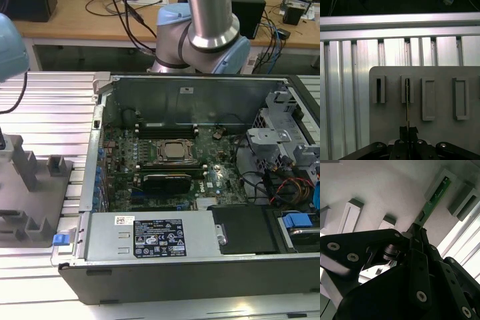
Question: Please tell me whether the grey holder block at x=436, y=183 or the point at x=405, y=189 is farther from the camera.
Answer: The point at x=405, y=189.

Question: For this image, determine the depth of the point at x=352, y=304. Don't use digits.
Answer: Fifty-five millimetres.

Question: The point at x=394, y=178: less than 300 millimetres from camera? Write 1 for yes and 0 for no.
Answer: 1

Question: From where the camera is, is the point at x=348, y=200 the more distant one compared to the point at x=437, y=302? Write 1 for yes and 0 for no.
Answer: 1

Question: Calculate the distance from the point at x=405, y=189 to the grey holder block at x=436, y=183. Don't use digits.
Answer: Forty millimetres.

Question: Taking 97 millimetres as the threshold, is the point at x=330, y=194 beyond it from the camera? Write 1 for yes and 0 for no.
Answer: 1

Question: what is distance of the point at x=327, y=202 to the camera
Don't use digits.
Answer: One hundred seventy-seven millimetres.

